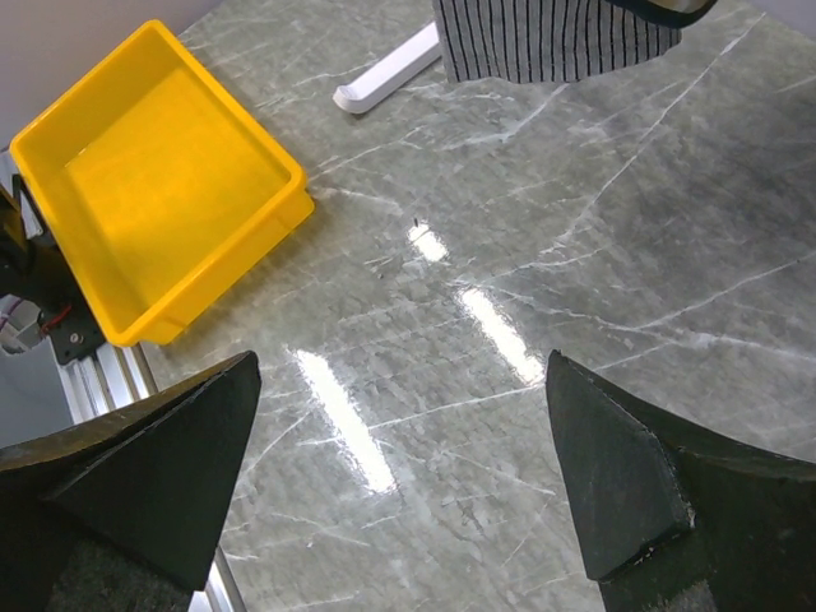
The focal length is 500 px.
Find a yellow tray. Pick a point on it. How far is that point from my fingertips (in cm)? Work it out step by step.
Where the fingertips would meet: at (399, 365), depth ~ 14.9 cm
Yellow tray: at (154, 190), depth ~ 61.2 cm
Ahead = object depth - fingertip depth = 61.2 - 14.9 = 46.3 cm
Right of the fingertips ~ -31.7 cm
Down from the fingertips ~ -15.7 cm
Distance = sqrt(ahead**2 + right**2 + down**2) = sqrt(46.3**2 + (-31.7)**2 + (-15.7)**2) = 58.3 cm
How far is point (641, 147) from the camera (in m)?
0.464
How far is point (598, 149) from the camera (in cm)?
47.5
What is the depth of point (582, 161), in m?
0.475
